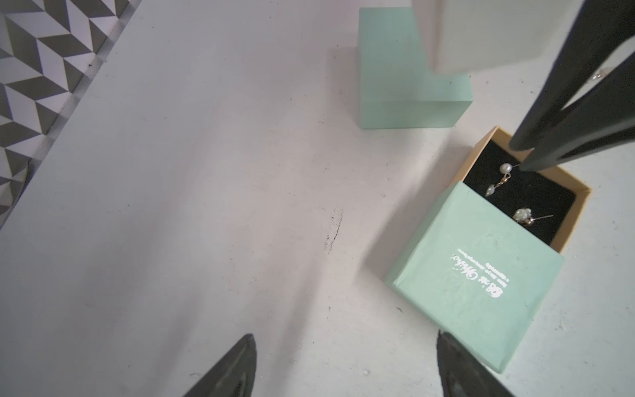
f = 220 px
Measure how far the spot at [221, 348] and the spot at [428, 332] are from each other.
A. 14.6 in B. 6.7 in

B.

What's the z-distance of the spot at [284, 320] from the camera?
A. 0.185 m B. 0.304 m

A.

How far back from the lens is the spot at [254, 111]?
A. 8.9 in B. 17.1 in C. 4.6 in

A.

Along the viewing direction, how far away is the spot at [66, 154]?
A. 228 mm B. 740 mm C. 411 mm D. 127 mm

A.

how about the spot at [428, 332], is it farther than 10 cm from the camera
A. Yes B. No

A.

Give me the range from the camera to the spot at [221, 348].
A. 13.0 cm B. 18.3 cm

B.

